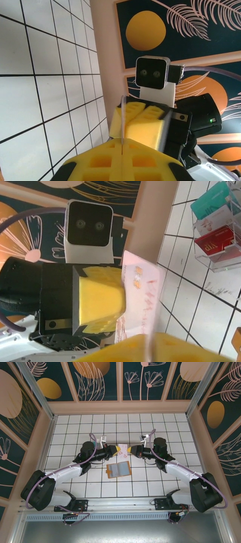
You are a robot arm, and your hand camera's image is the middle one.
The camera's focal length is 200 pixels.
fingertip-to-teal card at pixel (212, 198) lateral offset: right by 10.5 cm
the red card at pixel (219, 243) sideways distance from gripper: right by 11.5 cm
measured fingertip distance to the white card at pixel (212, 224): 28.7 cm
